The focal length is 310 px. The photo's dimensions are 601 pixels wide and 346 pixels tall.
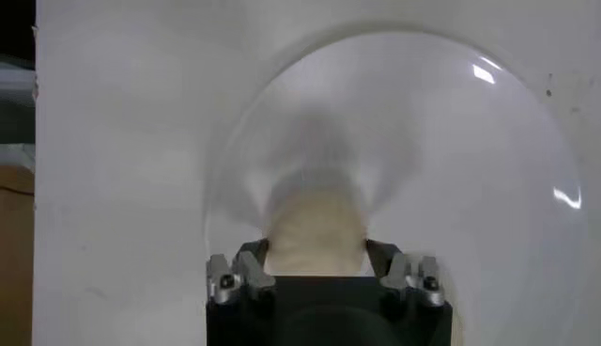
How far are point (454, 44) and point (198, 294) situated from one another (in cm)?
28.9

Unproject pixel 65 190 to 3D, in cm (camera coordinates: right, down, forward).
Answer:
(-19.0, 1.3, 24.2)

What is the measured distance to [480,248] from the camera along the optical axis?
272mm

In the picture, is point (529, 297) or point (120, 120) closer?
point (120, 120)

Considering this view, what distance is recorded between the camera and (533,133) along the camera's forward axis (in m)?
0.26

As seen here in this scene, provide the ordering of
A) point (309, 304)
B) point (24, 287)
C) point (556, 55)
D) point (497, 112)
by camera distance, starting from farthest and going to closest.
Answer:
point (24, 287) → point (556, 55) → point (497, 112) → point (309, 304)

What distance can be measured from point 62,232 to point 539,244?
40.0 cm

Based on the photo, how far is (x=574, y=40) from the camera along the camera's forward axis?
0.950ft

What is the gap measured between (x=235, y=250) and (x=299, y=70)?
150 millimetres

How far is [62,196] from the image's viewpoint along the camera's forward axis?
0.792ft

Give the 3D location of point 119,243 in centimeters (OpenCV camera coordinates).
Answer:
(-14.8, 5.5, 24.6)

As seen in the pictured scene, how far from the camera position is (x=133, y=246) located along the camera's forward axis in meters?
0.25

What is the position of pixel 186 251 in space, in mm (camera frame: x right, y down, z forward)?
(-96, 63, 251)

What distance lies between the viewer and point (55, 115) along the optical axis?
24.2 centimetres

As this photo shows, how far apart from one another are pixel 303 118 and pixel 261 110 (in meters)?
0.03

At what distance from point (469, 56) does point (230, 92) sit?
0.20 meters

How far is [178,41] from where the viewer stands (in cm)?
25.3

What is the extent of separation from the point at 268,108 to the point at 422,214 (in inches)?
6.27

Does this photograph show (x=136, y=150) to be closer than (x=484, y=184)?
Yes

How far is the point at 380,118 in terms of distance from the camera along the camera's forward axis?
0.848 ft

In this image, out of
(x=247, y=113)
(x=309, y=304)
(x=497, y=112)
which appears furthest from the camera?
(x=497, y=112)

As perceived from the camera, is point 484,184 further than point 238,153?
Yes

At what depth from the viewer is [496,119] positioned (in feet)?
0.87
